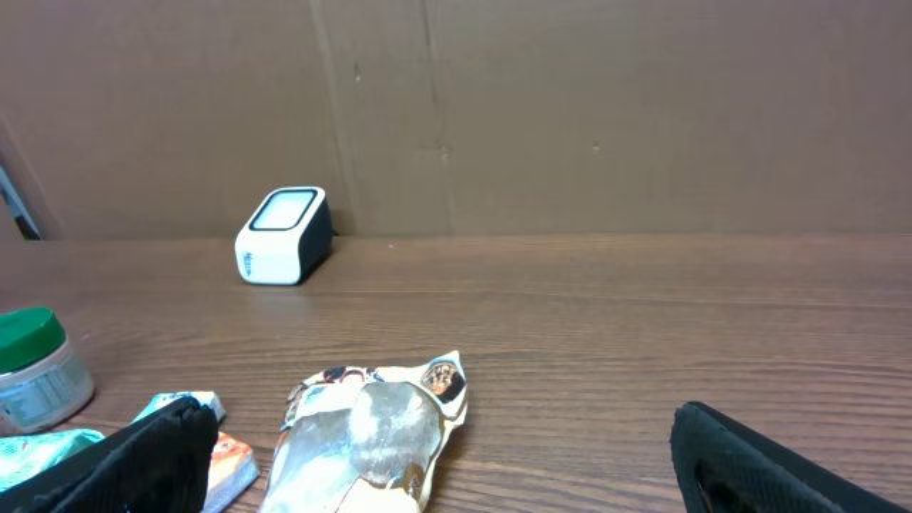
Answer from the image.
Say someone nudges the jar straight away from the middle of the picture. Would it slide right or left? left
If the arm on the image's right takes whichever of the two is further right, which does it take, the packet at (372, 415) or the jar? the packet
